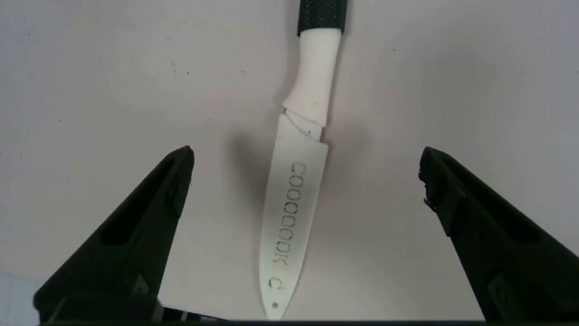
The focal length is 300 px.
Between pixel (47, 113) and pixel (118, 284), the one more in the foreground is pixel (118, 284).
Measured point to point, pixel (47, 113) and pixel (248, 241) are 5.0 inches apart.
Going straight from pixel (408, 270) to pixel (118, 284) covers 5.8 inches.
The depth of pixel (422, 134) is 6.1 inches.
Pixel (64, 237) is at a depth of 6.5 inches.
